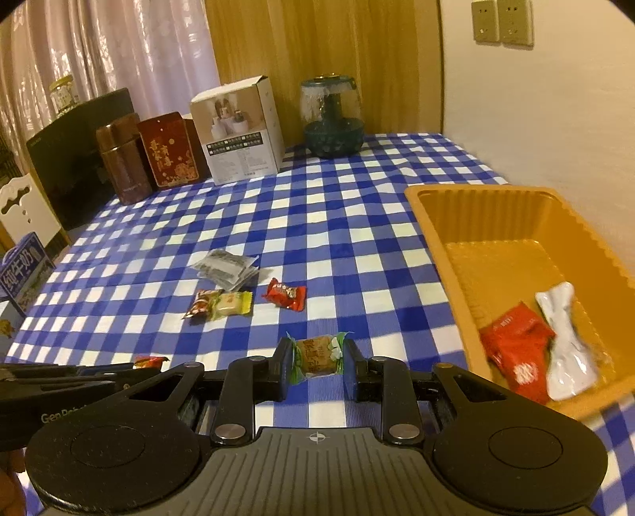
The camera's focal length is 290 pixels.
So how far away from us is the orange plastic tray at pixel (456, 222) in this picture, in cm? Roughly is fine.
The orange plastic tray at pixel (456, 222) sits about 32 centimeters away.
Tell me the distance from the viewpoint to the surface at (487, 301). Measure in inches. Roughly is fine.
About 10 inches.
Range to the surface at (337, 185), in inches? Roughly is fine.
Around 19 inches.
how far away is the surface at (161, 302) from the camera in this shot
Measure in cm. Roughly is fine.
Roughly 33 centimeters.
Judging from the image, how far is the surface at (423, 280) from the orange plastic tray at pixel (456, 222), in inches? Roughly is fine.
Straight line: 4 inches.
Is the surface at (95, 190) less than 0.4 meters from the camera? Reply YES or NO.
NO
